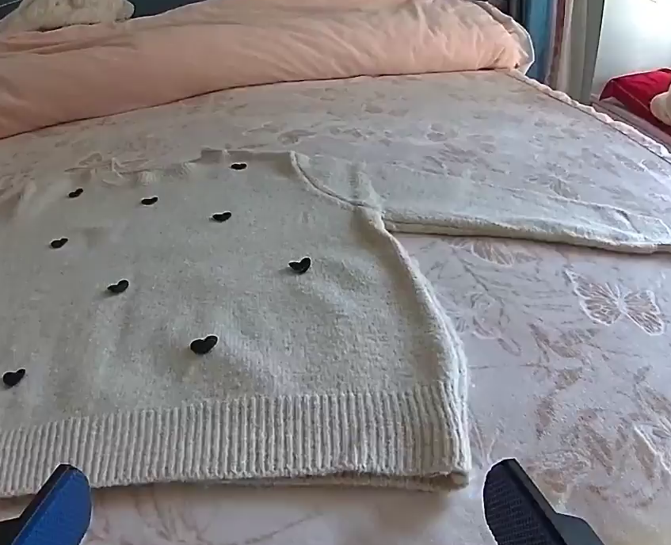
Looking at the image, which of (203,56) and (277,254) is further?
(203,56)

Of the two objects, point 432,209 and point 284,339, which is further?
point 432,209

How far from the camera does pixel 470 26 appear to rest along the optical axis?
1398 millimetres

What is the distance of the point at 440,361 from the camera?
1.085 ft

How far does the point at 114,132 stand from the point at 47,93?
0.238 metres

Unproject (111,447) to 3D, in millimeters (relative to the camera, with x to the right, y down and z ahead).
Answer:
(-136, 105, 265)

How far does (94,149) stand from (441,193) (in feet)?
1.903

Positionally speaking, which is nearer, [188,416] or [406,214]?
[188,416]

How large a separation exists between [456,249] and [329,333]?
7.86 inches

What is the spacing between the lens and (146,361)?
0.334 meters

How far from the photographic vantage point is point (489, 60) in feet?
4.692

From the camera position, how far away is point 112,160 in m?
0.696

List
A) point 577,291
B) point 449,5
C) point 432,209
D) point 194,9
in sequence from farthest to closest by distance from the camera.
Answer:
point 449,5 > point 194,9 > point 432,209 > point 577,291

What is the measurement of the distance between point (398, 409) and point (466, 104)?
0.935 meters

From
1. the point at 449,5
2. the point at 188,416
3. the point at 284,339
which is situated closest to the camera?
the point at 188,416

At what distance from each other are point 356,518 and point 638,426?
22.4 centimetres

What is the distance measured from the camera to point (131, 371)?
12.78 inches

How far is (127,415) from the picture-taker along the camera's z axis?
11.34 inches

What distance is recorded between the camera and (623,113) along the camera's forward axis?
167.5cm

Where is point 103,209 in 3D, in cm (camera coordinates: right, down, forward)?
(-27.6, -8.2, 54.5)

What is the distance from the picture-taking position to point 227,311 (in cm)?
38.4

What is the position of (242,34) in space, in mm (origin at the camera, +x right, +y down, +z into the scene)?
(-208, -576, 1068)

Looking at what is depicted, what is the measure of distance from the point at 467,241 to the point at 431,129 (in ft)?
1.367
